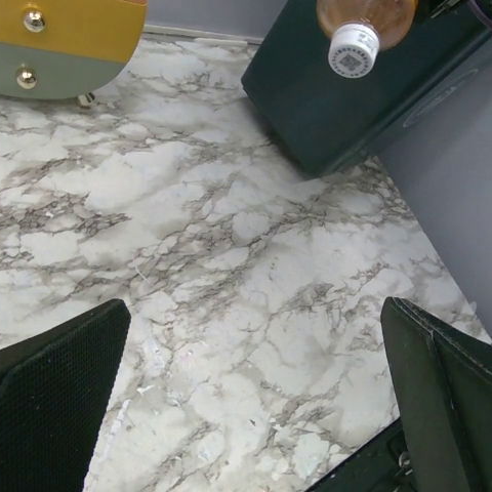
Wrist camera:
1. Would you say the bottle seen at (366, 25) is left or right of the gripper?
That's right.
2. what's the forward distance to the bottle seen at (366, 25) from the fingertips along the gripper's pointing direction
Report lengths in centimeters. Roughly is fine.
About 22 cm along the axis.
